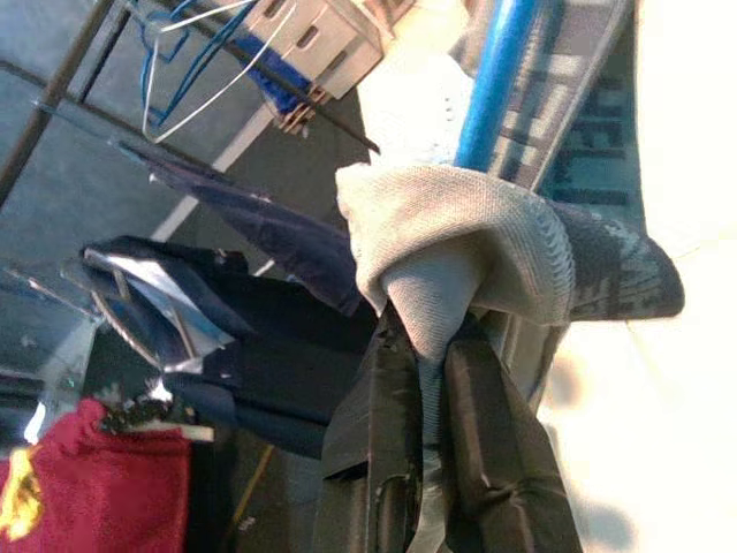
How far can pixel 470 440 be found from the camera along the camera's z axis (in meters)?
0.064

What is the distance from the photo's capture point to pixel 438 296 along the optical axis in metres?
0.080

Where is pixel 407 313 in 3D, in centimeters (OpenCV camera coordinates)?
(0.6, 0.7, 8.2)

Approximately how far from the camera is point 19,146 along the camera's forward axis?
1.682 feet

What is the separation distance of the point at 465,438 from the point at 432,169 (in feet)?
0.137

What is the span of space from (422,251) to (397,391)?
24 millimetres

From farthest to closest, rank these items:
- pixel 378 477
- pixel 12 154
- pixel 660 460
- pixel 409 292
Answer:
pixel 660 460
pixel 12 154
pixel 409 292
pixel 378 477

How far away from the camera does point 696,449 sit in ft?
2.141

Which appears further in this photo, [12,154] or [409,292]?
[12,154]

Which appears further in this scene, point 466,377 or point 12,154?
point 12,154

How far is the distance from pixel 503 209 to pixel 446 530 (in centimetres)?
5.1

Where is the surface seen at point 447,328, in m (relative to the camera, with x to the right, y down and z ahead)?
(0.013, 0.009, 0.081)

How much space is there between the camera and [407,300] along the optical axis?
0.269 ft

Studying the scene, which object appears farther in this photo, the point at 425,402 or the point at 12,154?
the point at 12,154

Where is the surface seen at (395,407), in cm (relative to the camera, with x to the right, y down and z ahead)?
(0.3, 1.9, 6.7)

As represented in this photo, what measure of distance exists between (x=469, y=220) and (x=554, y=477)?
0.128 feet

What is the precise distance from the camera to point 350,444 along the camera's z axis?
0.065m

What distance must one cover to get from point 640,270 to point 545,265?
28mm

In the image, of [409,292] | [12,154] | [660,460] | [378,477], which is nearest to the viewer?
[378,477]

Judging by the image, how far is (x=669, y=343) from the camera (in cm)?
71.9

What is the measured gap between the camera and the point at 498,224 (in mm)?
71

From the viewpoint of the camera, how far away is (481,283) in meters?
0.087

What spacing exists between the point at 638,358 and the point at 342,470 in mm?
809
